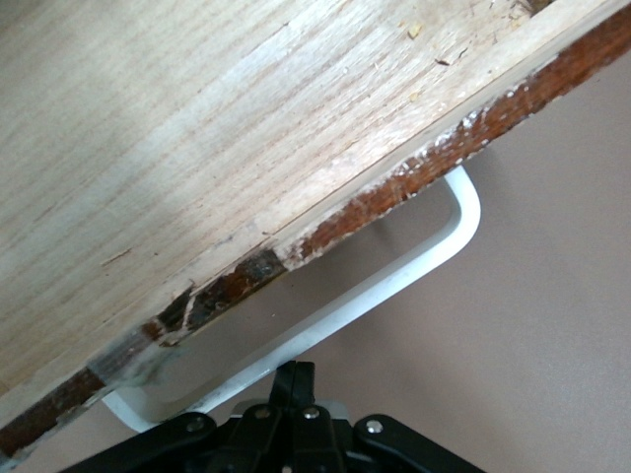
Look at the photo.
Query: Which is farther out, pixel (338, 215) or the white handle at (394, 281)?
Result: the white handle at (394, 281)
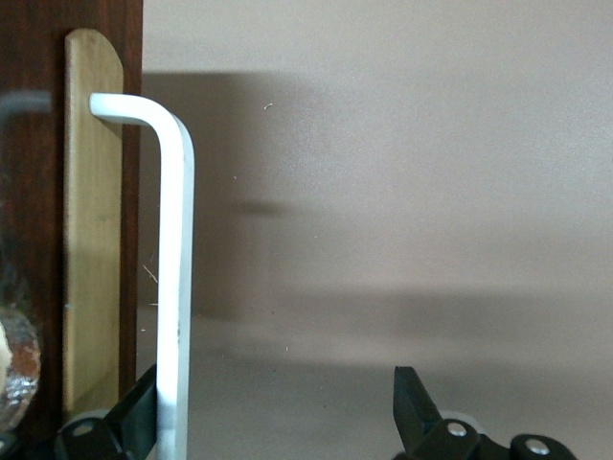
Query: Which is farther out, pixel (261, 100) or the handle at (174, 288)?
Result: pixel (261, 100)
